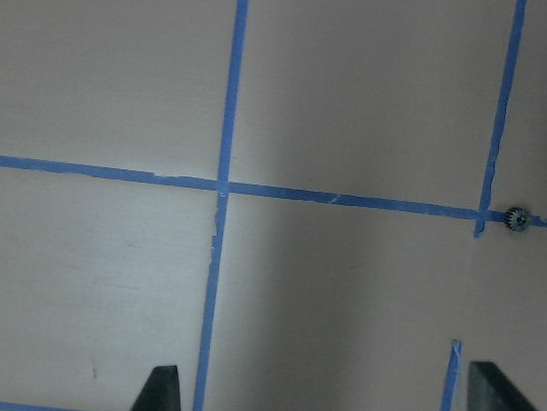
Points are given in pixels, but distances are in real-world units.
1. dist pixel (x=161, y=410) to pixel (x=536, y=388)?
45.9 cm
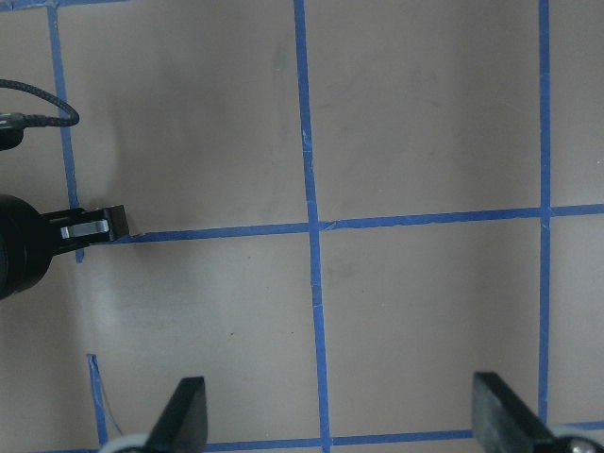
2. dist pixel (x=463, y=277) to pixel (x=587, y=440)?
37.3 cm
